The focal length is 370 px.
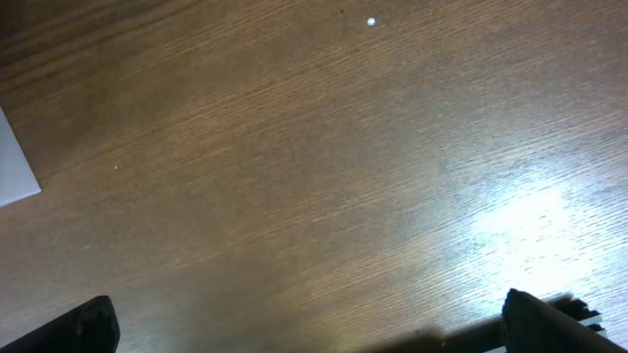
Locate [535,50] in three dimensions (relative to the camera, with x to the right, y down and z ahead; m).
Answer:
(0.157, -0.090, 0.272)

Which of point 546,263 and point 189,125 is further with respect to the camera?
point 546,263

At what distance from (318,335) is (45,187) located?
25.1cm

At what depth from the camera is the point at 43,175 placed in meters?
0.28

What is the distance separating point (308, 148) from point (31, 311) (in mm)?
274

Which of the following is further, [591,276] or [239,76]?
[591,276]

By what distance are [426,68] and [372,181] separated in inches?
3.55

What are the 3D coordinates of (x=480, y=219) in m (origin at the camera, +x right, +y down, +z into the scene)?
(0.127, 0.033, 0.292)

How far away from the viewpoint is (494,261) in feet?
0.98

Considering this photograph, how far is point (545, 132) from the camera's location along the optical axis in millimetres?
281

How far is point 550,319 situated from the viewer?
7.5 cm

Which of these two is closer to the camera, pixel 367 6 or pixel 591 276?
pixel 367 6

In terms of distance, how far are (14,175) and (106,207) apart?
0.07 m

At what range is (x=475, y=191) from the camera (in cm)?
28.9

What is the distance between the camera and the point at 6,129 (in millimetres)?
271

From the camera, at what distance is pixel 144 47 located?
0.881 feet

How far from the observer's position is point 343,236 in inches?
11.56

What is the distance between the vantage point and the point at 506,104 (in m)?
0.28

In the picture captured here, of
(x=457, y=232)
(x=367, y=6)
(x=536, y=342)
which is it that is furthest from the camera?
(x=457, y=232)

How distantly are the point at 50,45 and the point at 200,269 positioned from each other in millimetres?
205

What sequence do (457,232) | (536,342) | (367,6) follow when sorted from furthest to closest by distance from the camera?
(457,232) → (367,6) → (536,342)

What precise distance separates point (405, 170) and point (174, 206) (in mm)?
181

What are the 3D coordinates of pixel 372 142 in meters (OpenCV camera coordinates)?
(0.043, -0.026, 0.282)
